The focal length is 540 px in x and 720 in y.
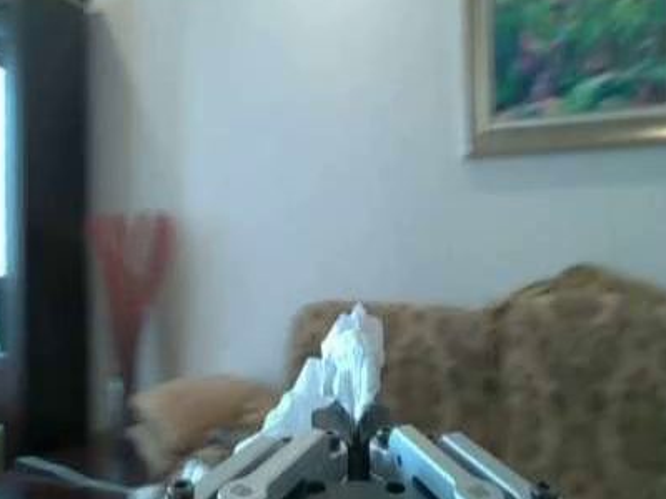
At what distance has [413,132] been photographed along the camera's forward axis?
2196 mm

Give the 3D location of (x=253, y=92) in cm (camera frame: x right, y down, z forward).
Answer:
(-35.7, -53.2, 241.3)

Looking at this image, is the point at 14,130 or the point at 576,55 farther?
the point at 14,130

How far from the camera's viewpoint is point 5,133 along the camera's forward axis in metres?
2.274

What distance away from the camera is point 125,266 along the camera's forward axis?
7.784 feet

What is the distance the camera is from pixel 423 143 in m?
2.181

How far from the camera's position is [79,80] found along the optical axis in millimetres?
2599

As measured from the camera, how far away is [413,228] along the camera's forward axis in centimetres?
218.6

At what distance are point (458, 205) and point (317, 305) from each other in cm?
63.0

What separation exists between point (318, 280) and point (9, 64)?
1516 mm

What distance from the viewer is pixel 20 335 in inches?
89.29

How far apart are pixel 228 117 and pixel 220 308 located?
2.143ft

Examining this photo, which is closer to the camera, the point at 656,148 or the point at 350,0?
the point at 656,148

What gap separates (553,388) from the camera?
1727 mm

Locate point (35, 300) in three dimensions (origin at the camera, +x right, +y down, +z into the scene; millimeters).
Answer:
(-1317, 167, 2343)

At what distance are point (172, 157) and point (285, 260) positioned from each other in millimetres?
690

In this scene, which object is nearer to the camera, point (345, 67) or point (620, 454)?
point (620, 454)

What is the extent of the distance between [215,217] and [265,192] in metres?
0.261

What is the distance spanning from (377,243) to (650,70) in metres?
1.085

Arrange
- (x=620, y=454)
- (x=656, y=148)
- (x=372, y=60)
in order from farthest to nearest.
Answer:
1. (x=372, y=60)
2. (x=656, y=148)
3. (x=620, y=454)

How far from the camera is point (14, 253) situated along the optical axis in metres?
2.264

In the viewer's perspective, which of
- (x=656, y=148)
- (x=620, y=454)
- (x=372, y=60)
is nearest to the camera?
(x=620, y=454)

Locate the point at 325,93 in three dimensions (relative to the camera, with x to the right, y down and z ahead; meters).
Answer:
(-0.035, -0.502, 2.311)
